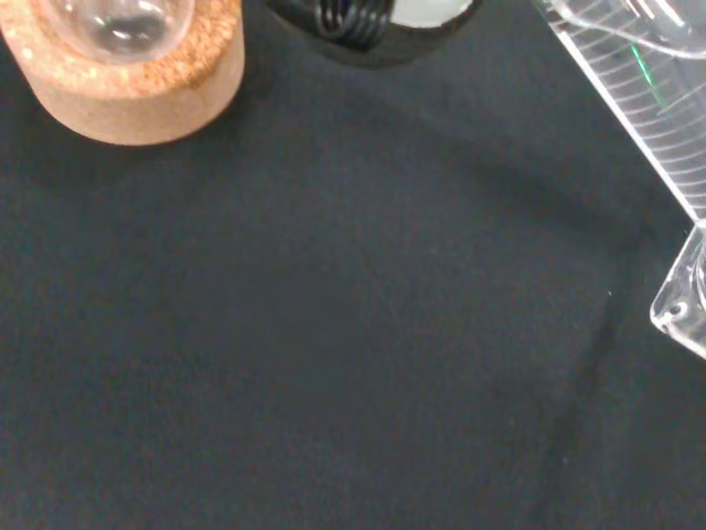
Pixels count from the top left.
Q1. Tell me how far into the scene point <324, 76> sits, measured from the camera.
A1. 264 millimeters

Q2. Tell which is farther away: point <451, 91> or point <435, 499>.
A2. point <451, 91>

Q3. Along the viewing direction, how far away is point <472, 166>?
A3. 258 millimeters

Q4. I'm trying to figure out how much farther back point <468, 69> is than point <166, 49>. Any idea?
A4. 48 millimeters

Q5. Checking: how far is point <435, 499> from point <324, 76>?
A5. 160 millimeters

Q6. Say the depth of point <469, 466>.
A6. 217 millimeters

